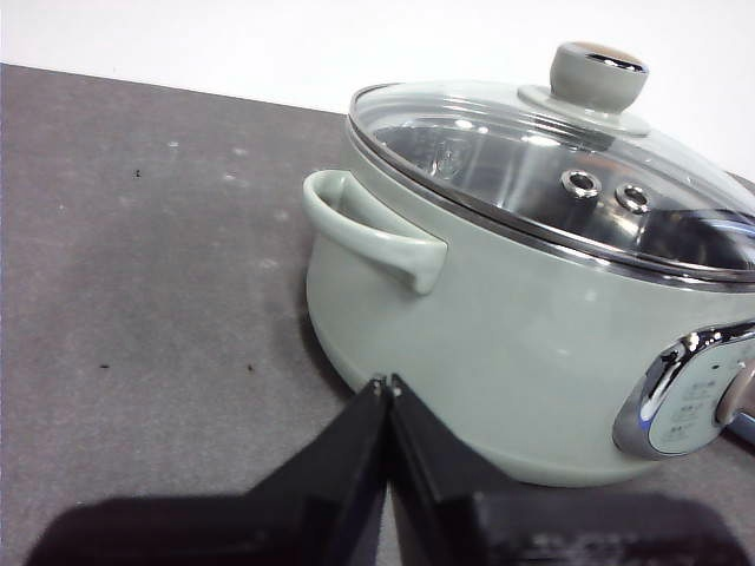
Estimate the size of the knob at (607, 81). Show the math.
True span ≈ 4.4 cm
Opposite edges: (552, 63), (638, 91)
Span in pixels = √((638 - 552)² + (91 - 63)²) = 90 px
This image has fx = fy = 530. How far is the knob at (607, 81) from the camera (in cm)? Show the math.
Depth = focal length · true span / span in pixels = 530 · 4.4 / 90 = 25.9 cm
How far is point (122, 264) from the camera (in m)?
0.36
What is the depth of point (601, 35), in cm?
83.5
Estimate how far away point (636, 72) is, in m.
0.25
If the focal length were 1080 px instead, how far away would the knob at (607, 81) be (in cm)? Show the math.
Depth = focal length · true span / span in pixels = 1080 · 4.4 / 90 = 52.8 cm
